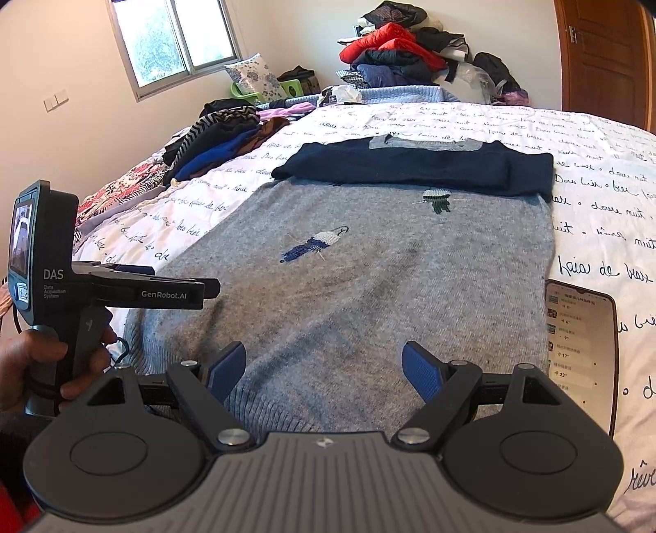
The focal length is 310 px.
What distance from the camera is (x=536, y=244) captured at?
0.814 feet

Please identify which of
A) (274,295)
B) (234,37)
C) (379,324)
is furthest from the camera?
(234,37)

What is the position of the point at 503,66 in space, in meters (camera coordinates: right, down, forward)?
(1.344, -1.573, 1.618)

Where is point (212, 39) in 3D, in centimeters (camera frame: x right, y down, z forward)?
(-99.5, -207.5, 197.8)

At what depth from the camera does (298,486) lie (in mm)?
43

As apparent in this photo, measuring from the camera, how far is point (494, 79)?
1.628 meters

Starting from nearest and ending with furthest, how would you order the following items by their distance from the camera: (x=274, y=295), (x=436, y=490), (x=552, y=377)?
(x=436, y=490)
(x=552, y=377)
(x=274, y=295)

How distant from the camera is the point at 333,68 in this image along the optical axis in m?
2.488

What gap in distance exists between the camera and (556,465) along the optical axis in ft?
0.124

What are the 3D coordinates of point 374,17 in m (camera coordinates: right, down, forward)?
(0.355, -1.839, 1.600)

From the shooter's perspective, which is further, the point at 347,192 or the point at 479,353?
the point at 347,192

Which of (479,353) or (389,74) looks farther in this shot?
(389,74)

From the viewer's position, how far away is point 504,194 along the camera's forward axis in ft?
1.046

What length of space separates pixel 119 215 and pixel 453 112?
956 mm

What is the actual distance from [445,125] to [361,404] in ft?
2.024

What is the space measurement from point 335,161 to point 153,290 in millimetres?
357

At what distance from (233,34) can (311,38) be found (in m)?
0.761

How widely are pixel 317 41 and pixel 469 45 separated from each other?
143.9 cm

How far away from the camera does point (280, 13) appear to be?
223.5cm

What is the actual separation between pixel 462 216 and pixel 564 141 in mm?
410

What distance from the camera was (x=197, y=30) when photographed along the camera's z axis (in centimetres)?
183.3

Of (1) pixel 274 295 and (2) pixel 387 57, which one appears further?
(2) pixel 387 57

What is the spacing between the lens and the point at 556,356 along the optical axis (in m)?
0.162
